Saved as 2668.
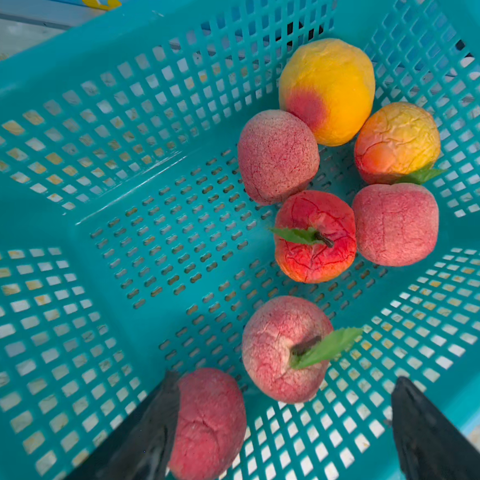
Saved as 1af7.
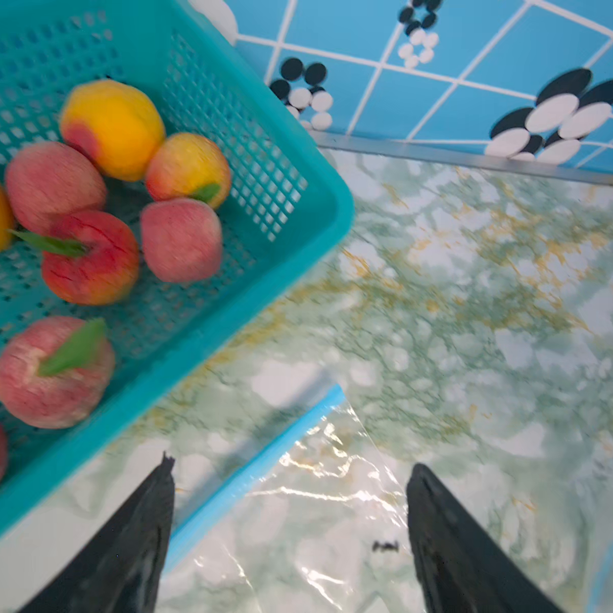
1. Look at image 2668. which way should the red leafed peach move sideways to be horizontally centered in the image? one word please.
Left.
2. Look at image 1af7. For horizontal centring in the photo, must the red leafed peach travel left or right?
Right.
